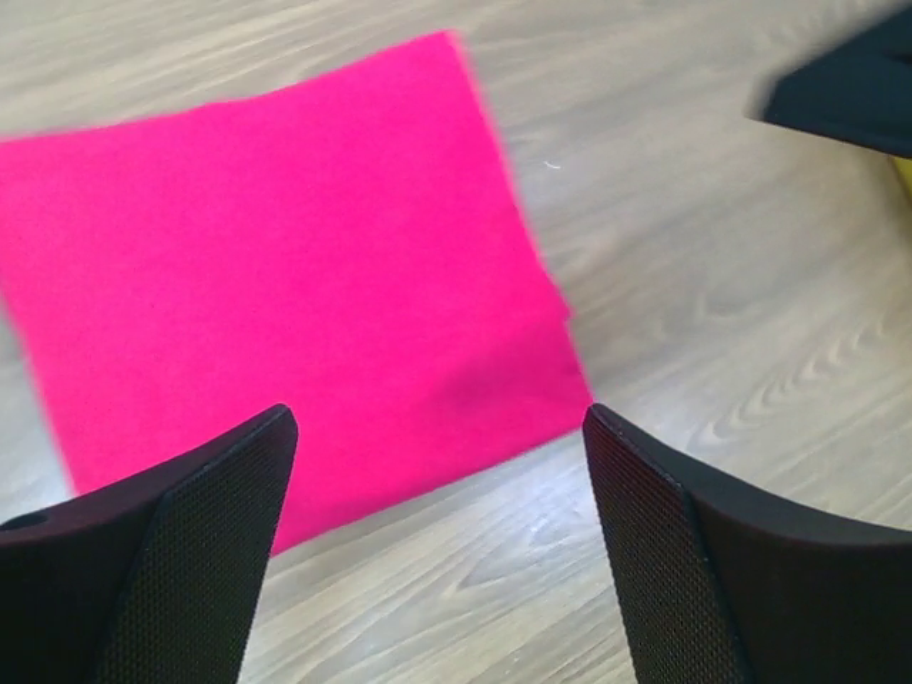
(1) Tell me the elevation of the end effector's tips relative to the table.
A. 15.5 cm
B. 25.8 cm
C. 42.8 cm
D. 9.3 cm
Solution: A
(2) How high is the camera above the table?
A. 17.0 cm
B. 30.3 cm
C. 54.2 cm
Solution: B
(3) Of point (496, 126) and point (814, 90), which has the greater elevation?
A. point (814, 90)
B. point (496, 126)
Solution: A
